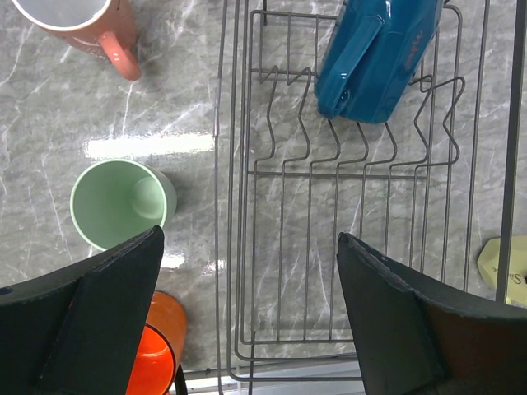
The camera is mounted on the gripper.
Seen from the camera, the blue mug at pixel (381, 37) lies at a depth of 24 cm.
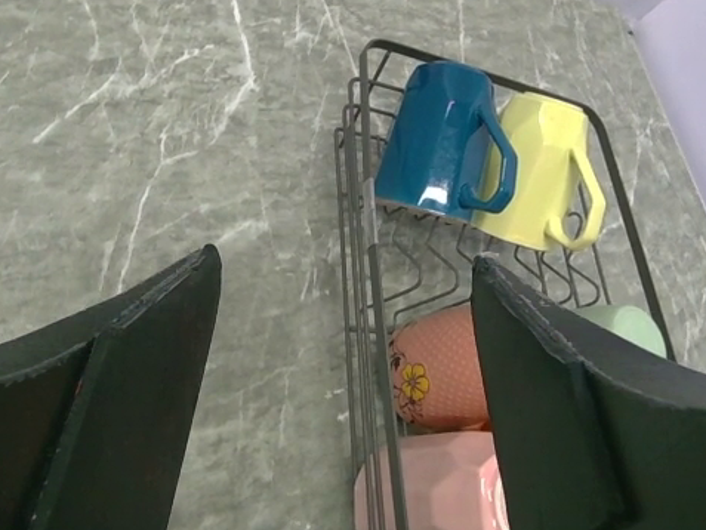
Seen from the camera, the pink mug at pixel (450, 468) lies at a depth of 31 cm.
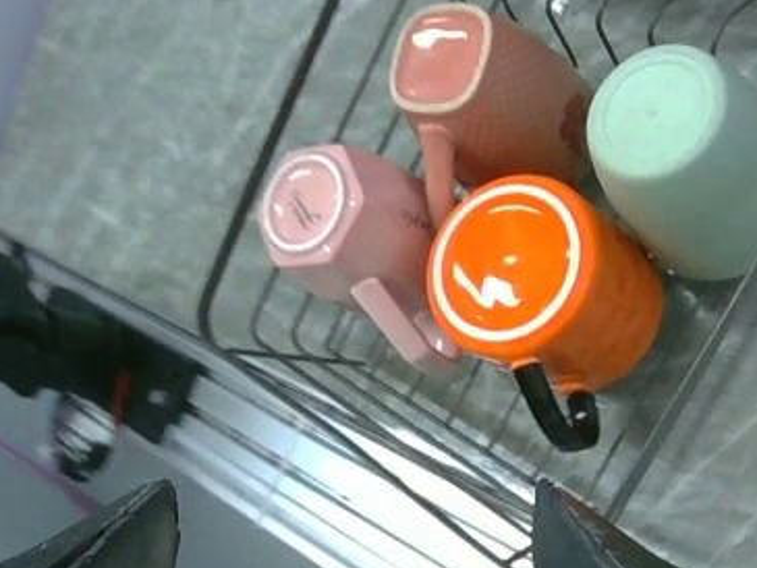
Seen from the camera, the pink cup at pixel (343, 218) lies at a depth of 37 cm.
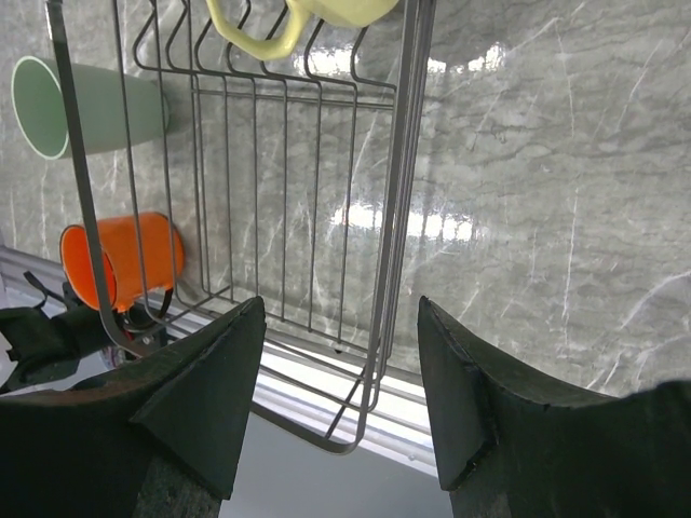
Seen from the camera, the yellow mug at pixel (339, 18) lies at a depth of 21 cm.
